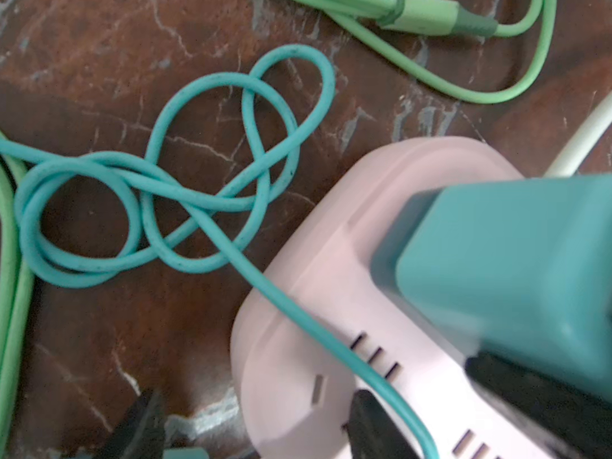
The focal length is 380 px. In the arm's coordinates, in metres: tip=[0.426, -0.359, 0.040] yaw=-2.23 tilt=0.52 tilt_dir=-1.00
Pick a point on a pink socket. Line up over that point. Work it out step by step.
Pink socket: pixel (280, 363)
Spot straight below the gripper: (253, 415)
Gap right in the picture ≈ 0.007 m
Gap up in the picture ≈ 0.013 m
Picture right, in the arm's axes = (cos(yaw), sin(yaw)) = (cos(-2.23), sin(-2.23)) = (-0.612, -0.790)
Picture up, in the arm's axes = (-sin(yaw), cos(yaw)) = (0.790, -0.612)
Move = gap right × picture right + gap up × picture up = 0.007 × (-0.612, -0.790) + 0.013 × (0.790, -0.612) = (0.006, -0.013) m
Target = tip + move = (0.426, -0.359) + (0.006, -0.013) = (0.432, -0.372) m
Length of the move = √(0.006² + (-0.013)²) = 0.014 m
Lined up already (within 0.02 m)? 0.014 < 0.02, so yes
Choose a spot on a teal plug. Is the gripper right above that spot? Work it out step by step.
Teal plug: pixel (526, 281)
Spot straight below the gripper: (253, 415)
Gap right in the picture ≈ 0.031 m
Gap up in the picture ≈ 0.038 m
Picture right, in the arm's axes = (cos(yaw), sin(yaw)) = (cos(-2.23), sin(-2.23)) = (-0.612, -0.790)
Picture up, in the arm's axes = (-sin(yaw), cos(yaw)) = (0.790, -0.612)
Move = gap right × picture right + gap up × picture up = 0.031 × (-0.612, -0.790) + 0.038 × (0.790, -0.612) = (0.011, -0.048) m
Target = tip + move = (0.426, -0.359) + (0.011, -0.048) = (0.437, -0.407) m
Length of the move = √(0.011² + (-0.048)²) = 0.049 m
Lined up (within 0.02 m)? 0.049 ≥ 0.02, so no
